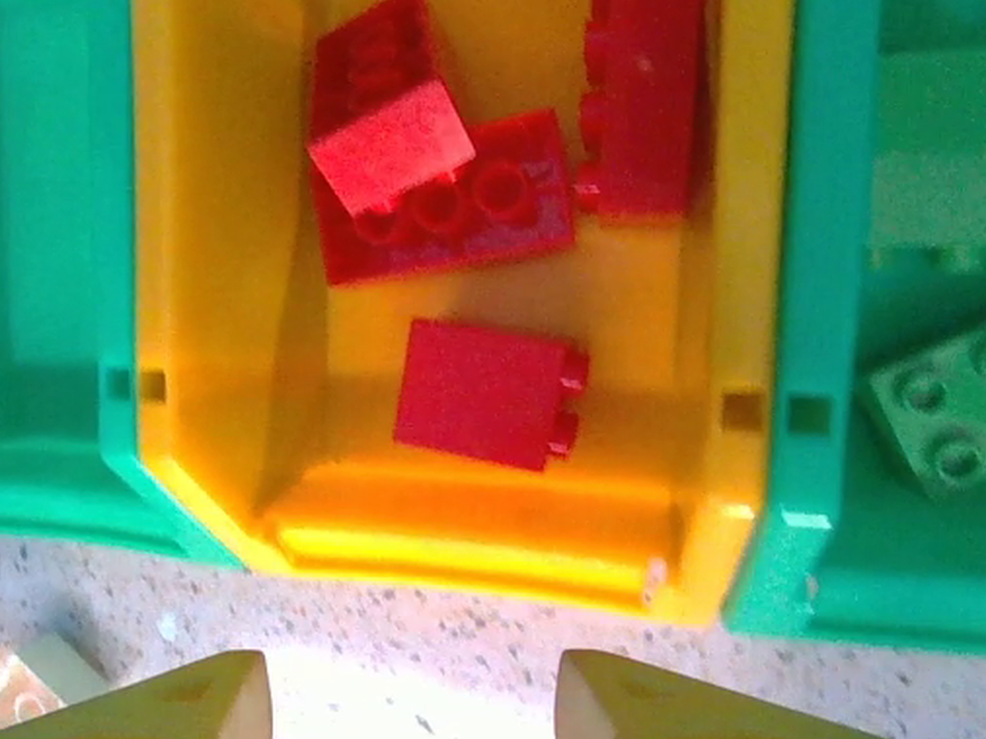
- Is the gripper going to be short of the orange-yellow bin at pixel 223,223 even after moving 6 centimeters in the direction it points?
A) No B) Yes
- B) Yes
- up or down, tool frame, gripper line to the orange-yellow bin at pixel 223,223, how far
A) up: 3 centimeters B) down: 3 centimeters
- A) up: 3 centimeters
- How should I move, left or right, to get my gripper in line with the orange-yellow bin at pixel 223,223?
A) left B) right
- A) left
